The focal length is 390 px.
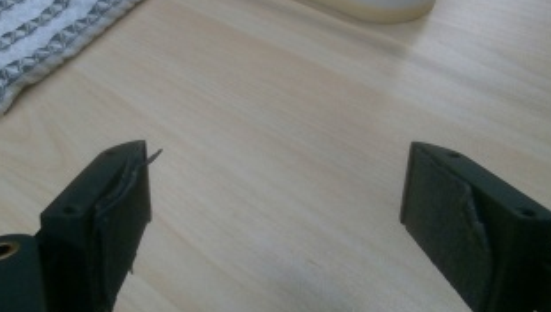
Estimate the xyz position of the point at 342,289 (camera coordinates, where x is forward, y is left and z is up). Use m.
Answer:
(0.142, -0.024, -0.047)

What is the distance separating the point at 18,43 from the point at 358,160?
0.687 ft

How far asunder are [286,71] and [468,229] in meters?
0.145

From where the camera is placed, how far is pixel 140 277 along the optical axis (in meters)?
0.143

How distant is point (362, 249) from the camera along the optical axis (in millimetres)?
150

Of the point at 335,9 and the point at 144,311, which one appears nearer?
the point at 144,311

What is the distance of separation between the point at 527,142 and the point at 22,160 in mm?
232

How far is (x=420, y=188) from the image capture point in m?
0.098

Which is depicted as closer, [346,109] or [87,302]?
[87,302]

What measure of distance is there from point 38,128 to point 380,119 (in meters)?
0.170

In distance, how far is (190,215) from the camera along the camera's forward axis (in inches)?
6.22

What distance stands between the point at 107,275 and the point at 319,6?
215 mm

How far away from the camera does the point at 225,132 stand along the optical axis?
0.183m

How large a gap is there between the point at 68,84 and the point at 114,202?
6.50 inches

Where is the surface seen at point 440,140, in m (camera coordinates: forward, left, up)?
(0.180, -0.073, 0.007)

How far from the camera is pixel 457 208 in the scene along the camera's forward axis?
0.082 metres

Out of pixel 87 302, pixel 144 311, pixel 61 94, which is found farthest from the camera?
pixel 61 94

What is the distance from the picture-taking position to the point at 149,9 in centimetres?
24.4

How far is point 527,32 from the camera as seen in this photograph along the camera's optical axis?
0.223 metres

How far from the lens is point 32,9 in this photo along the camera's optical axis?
241 millimetres

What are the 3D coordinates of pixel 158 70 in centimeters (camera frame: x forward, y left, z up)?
(20.9, 6.6, 4.8)

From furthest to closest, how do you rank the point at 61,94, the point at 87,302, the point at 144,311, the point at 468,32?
the point at 468,32, the point at 61,94, the point at 144,311, the point at 87,302

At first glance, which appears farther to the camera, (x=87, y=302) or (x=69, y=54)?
(x=69, y=54)
